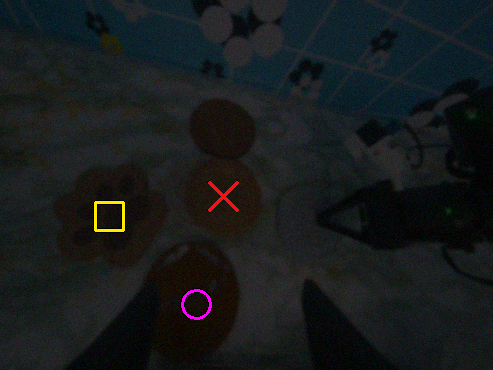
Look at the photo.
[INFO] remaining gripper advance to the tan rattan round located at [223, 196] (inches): 7.1
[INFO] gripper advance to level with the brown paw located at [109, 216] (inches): 5.6
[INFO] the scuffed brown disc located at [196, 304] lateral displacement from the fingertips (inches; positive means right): -1.4
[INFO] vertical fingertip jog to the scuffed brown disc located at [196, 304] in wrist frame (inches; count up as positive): -5.5
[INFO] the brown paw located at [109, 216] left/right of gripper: left
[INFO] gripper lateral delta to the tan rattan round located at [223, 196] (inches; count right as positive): -0.2
